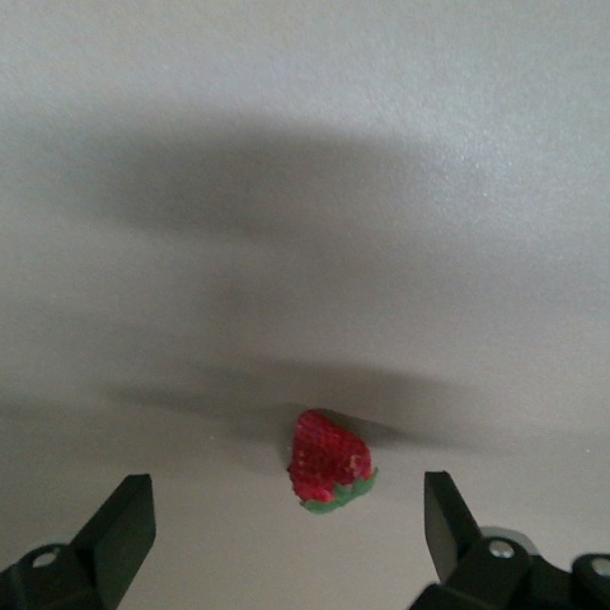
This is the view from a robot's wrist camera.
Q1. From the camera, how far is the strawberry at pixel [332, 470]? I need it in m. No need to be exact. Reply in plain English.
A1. From the lens, the strawberry at pixel [332, 470] is about 0.18m away.

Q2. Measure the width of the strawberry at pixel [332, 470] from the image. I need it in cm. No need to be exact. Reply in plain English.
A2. The strawberry at pixel [332, 470] is approximately 3cm in width.

